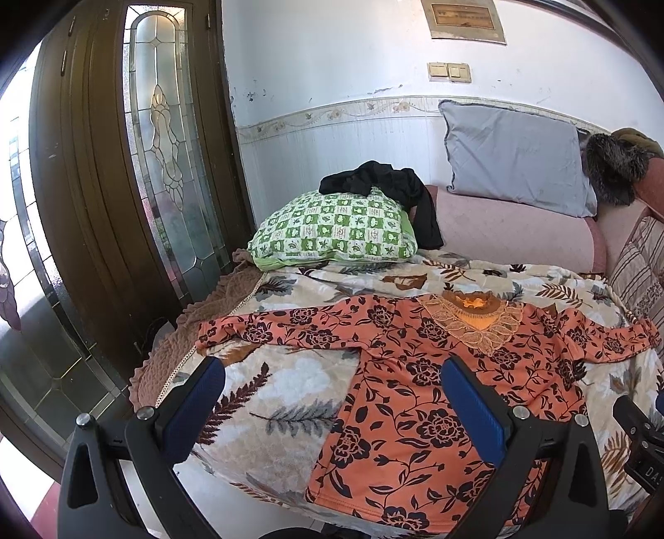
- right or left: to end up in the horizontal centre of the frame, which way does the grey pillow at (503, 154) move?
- Left.
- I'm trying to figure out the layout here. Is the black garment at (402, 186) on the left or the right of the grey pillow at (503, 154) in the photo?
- Left.
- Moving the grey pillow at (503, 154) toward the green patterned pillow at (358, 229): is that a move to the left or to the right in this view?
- Left.
